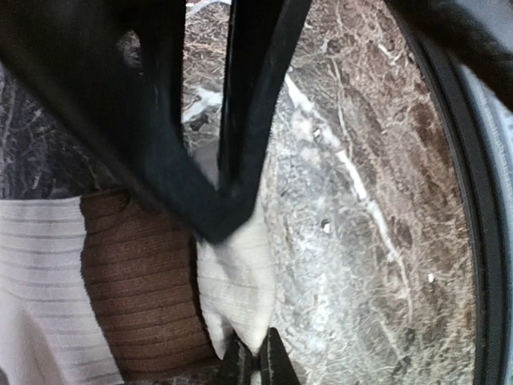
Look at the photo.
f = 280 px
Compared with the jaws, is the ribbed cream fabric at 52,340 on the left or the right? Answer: left
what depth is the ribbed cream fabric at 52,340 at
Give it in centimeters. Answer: 8.3
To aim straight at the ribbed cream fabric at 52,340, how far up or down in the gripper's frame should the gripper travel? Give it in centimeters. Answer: down: 0.3
